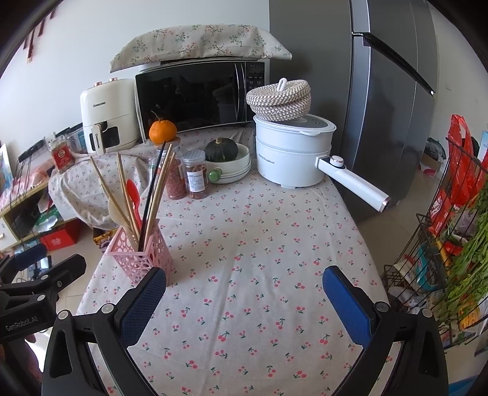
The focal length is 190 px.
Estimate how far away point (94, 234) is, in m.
0.61
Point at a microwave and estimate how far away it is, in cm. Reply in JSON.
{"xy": [195, 94], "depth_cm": 51.4}
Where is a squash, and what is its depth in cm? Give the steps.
Position in the image: (225, 158)
Edges: (203, 149), (238, 149)
Span in pixels = 238 - 203 = 35 px
Real span ≈ 9.9 cm
Distance = focal length × real span / span in pixels = 190 × 9.9 / 35 = 53.7 cm
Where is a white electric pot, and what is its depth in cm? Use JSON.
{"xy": [292, 152], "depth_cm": 43.3}
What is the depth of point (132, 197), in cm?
26.3
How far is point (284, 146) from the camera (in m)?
0.43
